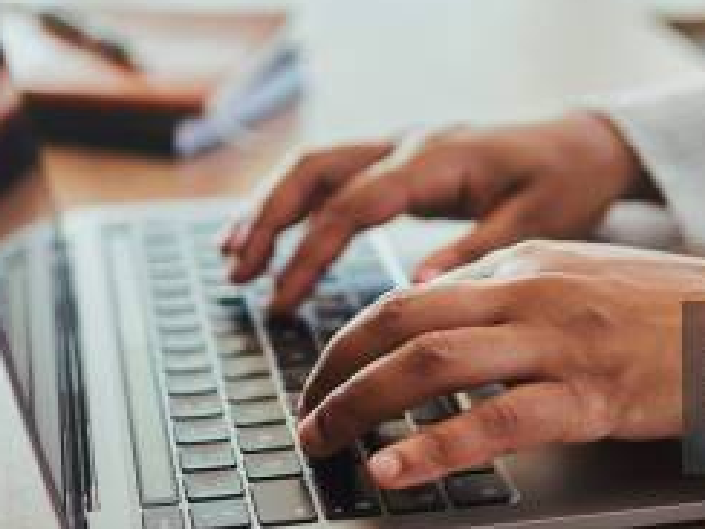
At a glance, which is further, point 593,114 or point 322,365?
point 593,114

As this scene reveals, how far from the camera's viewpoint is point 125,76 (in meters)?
1.31

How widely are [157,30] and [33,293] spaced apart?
516 millimetres

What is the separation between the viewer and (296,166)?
104 centimetres

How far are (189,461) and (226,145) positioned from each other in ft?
1.70

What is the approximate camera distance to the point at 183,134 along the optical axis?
1.26 meters

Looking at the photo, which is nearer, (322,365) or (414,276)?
(322,365)

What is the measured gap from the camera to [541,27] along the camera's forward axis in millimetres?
1535

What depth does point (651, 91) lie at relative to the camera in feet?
3.76

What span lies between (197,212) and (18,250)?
205 mm

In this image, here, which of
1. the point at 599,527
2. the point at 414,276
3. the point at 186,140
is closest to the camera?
the point at 599,527

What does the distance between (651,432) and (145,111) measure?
0.57 meters

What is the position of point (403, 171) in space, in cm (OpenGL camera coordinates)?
(3, 5, -103)

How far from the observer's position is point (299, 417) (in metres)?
0.83

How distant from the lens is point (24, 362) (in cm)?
80

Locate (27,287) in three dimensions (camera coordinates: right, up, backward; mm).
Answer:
(-149, -10, -934)

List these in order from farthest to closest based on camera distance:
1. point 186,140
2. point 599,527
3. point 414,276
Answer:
point 186,140, point 414,276, point 599,527

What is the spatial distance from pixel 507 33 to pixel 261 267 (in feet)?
1.86

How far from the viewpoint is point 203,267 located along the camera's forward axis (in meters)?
1.04

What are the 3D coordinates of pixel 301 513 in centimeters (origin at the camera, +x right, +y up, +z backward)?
(-2, -9, -75)

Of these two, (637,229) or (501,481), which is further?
(637,229)

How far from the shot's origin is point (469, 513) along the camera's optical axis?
75cm

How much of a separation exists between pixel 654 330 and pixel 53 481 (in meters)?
0.24
